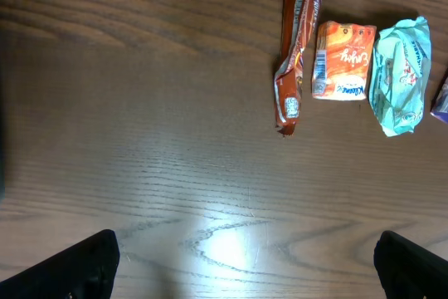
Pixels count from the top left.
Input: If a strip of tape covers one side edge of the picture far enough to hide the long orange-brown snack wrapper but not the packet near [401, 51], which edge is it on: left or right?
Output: left
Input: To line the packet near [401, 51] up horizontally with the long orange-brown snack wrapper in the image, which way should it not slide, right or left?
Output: right
